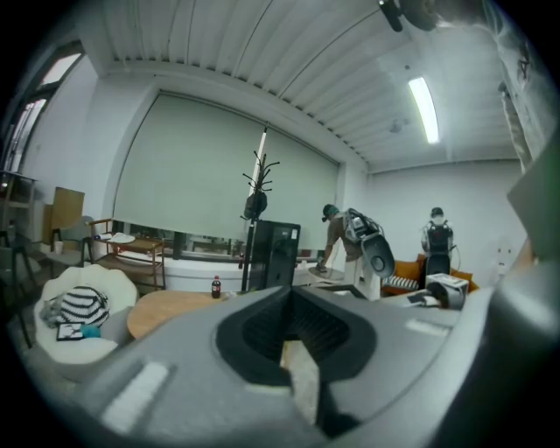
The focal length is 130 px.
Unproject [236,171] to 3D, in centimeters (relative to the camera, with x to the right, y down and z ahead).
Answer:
(-61.7, -66.9, 162.4)

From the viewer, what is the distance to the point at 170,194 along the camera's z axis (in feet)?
4.051

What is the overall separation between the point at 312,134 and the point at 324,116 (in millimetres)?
356

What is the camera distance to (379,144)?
205.9cm

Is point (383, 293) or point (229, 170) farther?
point (383, 293)

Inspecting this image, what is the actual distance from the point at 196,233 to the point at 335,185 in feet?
8.472

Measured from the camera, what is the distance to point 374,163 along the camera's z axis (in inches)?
106.81

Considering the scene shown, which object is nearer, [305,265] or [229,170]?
[229,170]

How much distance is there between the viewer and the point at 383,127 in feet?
5.288

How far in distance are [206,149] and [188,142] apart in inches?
9.59

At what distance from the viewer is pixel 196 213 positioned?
4.613 feet

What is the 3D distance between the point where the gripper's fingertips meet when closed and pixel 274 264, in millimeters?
1272

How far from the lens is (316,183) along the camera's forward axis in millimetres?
2308

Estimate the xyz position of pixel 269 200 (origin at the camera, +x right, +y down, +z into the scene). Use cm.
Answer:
(-20.6, -29.8, 185.5)

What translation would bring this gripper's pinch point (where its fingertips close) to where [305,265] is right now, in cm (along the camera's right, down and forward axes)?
(36.4, 68.2, 202.1)

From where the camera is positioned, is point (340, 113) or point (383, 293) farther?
point (383, 293)

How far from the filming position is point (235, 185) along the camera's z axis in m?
1.632

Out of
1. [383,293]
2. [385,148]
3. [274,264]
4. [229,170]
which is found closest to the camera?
[274,264]

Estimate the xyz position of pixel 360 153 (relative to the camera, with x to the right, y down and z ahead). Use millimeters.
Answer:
(1730, -1530, 2522)

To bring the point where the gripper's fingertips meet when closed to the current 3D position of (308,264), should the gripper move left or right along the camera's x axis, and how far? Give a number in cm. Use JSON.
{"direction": "right", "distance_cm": 42.8}

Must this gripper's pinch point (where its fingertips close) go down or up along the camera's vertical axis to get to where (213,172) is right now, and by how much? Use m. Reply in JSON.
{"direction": "up", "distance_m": 0.663}

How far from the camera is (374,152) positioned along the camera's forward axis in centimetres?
234.6

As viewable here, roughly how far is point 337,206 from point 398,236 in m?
1.535

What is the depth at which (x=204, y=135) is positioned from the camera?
1365 millimetres

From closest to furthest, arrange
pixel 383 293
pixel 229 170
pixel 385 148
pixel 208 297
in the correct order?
pixel 208 297 → pixel 229 170 → pixel 383 293 → pixel 385 148

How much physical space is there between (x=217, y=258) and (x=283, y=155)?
1803mm

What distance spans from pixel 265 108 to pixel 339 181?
1934 millimetres
